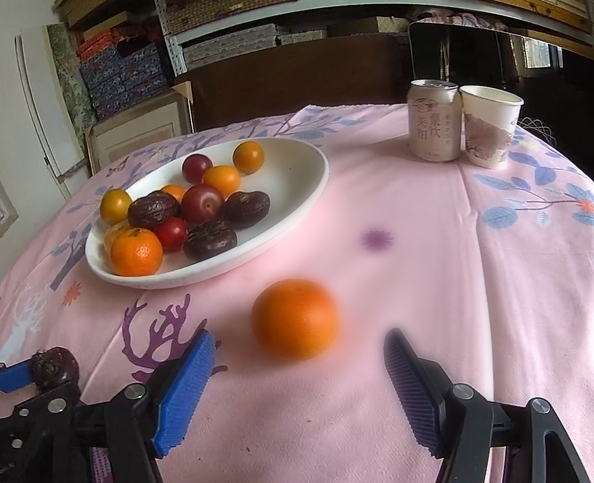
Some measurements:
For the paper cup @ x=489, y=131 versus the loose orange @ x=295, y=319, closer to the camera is the loose orange.
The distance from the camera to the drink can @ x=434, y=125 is 27.5 centimetres.
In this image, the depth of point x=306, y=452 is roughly 11.2 centimetres.
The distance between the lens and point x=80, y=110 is 112.1 centimetres.
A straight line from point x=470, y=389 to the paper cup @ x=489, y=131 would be 28.4 centimetres long.
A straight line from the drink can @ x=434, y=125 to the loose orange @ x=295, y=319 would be 26.3 centimetres long.
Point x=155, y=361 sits 16.5 centimetres from the camera.
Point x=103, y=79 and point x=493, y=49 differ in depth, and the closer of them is point x=103, y=79.
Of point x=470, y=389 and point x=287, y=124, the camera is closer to point x=470, y=389.
